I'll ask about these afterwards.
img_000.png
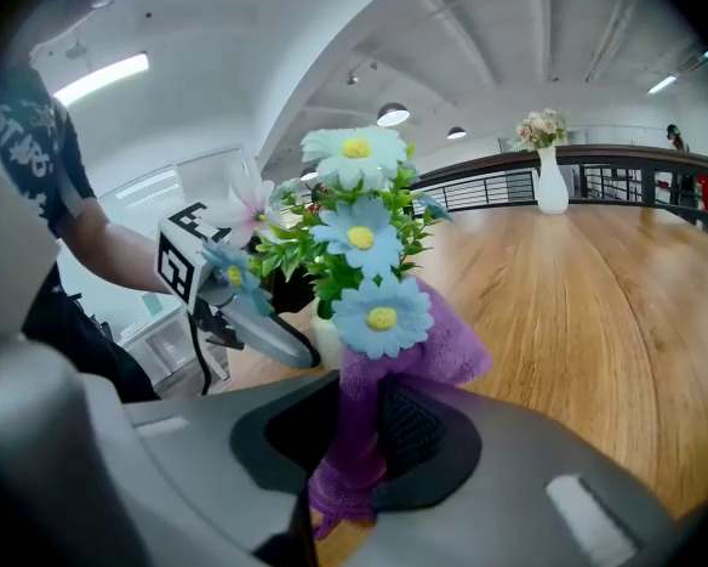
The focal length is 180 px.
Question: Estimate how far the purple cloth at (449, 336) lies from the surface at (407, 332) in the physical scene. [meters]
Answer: 0.030 metres

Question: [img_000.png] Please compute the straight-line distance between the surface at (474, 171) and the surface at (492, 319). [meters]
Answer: 0.898 metres

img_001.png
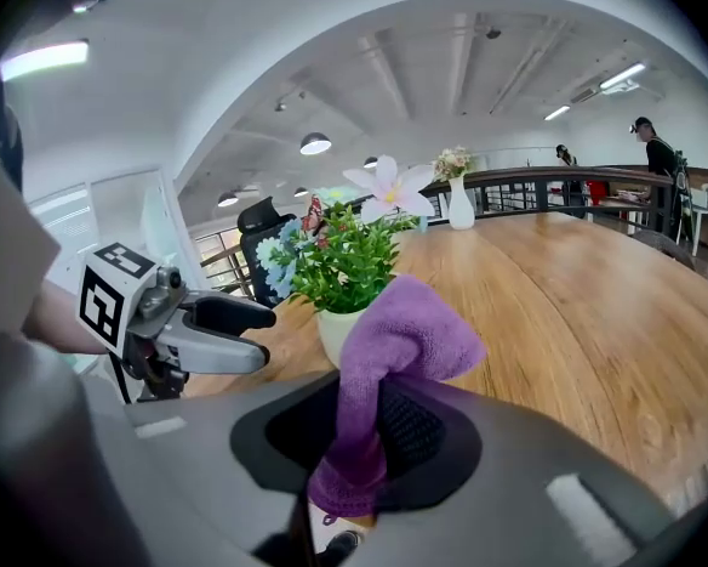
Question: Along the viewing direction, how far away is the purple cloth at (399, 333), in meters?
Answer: 0.097 metres

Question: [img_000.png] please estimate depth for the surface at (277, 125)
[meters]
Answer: 1.564 metres

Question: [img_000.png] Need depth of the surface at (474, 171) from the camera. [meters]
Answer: 0.696 metres

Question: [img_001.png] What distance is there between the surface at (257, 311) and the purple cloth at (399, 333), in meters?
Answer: 0.189 metres

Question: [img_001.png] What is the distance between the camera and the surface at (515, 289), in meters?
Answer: 0.228 metres

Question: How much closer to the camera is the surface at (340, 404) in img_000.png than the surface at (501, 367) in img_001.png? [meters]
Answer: 0.043 metres

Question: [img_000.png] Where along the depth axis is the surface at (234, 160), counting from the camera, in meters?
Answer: 2.020 metres

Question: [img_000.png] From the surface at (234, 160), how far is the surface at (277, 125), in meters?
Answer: 0.940 metres

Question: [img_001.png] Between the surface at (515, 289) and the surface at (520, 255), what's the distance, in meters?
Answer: 0.163 metres

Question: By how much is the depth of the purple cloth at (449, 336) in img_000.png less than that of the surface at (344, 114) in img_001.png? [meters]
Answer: 3.361 metres

